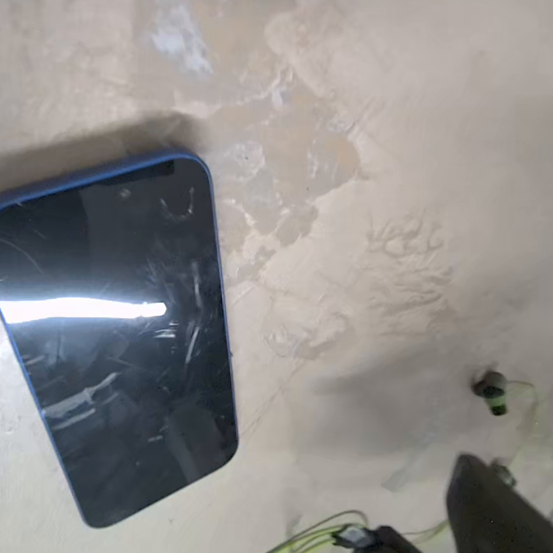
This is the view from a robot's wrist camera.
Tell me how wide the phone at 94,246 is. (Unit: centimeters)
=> Somewhere near 6.7 cm.
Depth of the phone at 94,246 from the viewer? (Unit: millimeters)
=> 139 mm or so.
